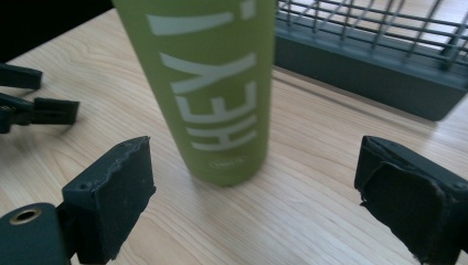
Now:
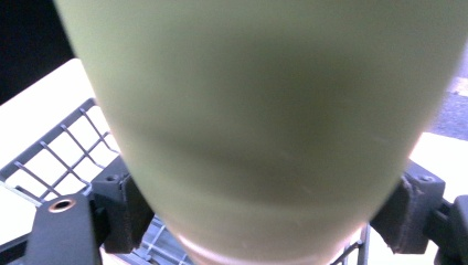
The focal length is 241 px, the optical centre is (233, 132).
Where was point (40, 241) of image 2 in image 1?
on the gripper
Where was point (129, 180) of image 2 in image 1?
on the gripper
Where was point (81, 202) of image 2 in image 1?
on the gripper
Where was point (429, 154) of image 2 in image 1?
out of view
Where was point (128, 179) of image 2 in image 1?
on the gripper
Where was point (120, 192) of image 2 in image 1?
on the gripper
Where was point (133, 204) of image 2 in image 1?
on the gripper
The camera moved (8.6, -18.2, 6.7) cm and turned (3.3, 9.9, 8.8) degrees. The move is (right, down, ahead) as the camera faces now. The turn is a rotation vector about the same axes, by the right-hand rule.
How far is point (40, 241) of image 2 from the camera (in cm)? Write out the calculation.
Same point in image 1: it moves with the camera, so can't triangulate
Estimated depth ≈ 5.2 cm
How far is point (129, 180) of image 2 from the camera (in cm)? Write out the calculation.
Same point in image 1: it moves with the camera, so can't triangulate
Estimated depth ≈ 7.1 cm
